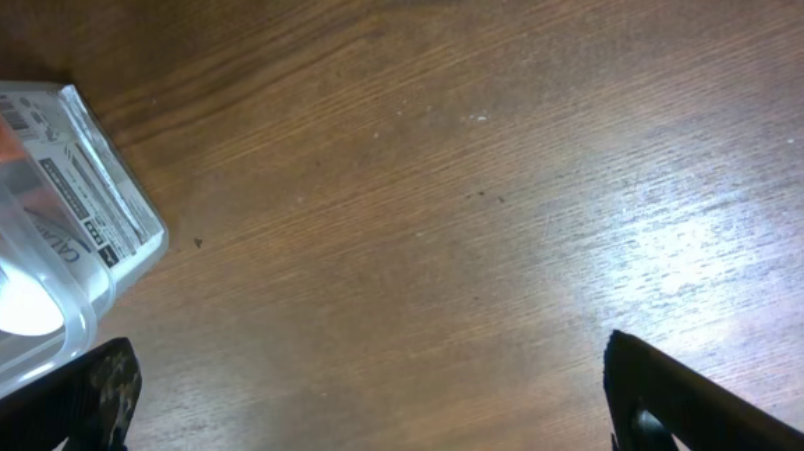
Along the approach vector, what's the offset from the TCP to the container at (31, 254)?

7.2 cm.

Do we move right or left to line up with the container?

Left.

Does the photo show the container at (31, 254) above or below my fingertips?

Above.

